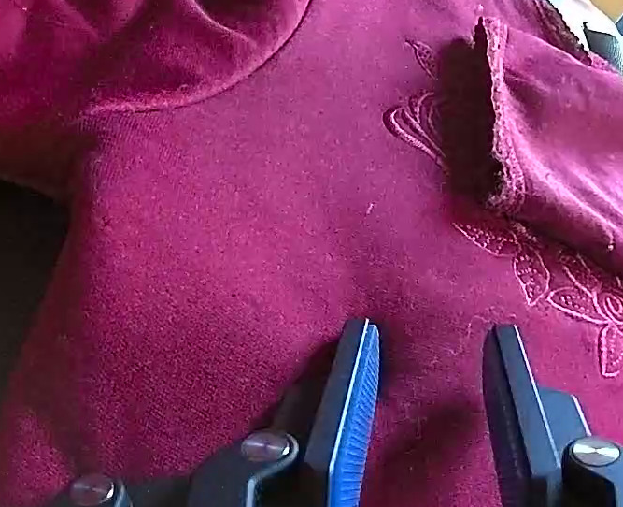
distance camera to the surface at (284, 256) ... 12 centimetres
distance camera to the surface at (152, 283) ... 10 centimetres
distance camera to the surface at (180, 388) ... 10 centimetres
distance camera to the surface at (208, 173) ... 12 centimetres
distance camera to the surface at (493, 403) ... 10 centimetres
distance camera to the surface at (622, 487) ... 6 centimetres
